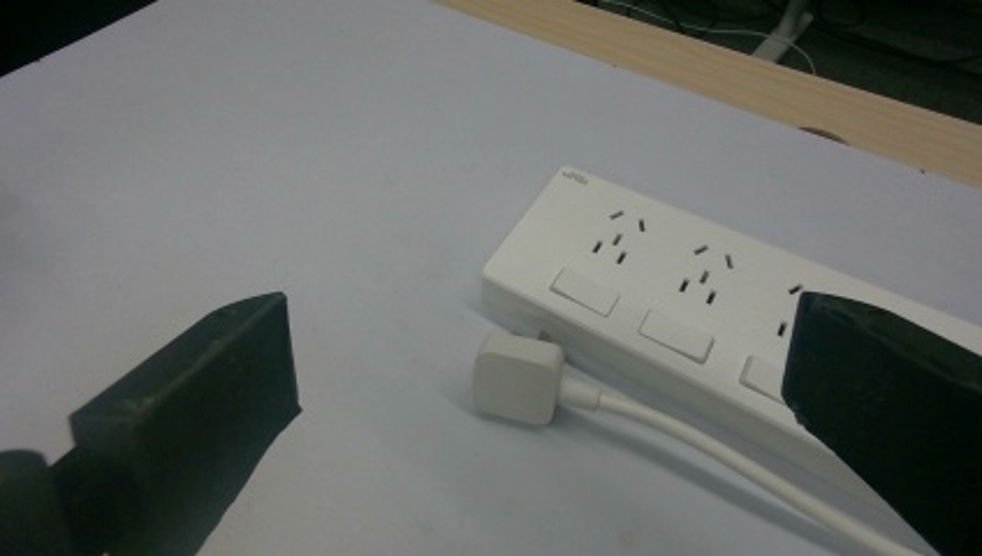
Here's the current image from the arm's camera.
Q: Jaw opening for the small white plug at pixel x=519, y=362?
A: 3.5 centimetres
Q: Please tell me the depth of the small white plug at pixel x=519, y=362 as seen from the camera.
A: 20.3 centimetres
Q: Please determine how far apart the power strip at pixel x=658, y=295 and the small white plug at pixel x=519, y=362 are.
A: 7.5 centimetres
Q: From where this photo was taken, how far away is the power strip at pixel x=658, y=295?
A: 23.0 centimetres
